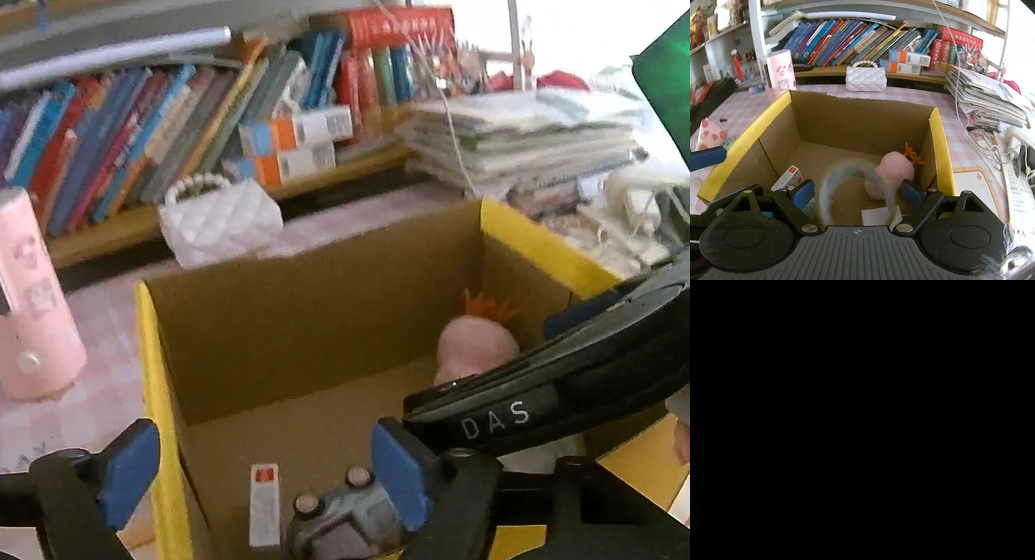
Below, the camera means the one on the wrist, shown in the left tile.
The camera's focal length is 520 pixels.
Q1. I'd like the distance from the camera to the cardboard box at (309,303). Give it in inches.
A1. 12.8 inches.

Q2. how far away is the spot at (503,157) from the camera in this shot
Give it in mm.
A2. 573 millimeters.

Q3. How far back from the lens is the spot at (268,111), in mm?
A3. 682 millimeters.

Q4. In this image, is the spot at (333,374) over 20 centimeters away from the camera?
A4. Yep.

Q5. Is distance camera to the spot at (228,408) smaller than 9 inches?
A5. Nope.

